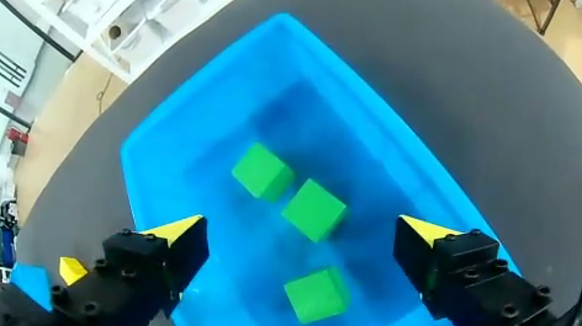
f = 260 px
In this image, the depth of the green cube at (315, 210) is roughly 0.15 metres.
The estimated width of the green cube at (315, 210) is 0.03 metres.
